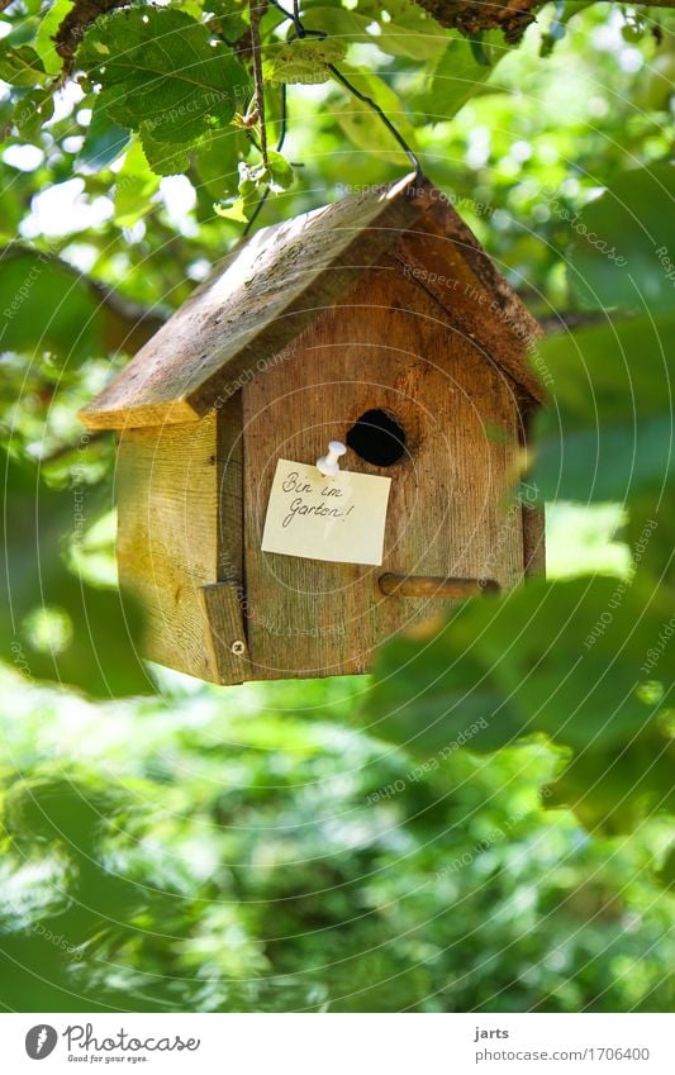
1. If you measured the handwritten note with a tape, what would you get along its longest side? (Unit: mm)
57 millimetres
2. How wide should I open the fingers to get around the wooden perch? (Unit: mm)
10 millimetres
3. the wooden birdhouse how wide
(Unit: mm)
216 millimetres
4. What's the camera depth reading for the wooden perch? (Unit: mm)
867 millimetres
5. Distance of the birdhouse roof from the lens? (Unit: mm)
776 millimetres
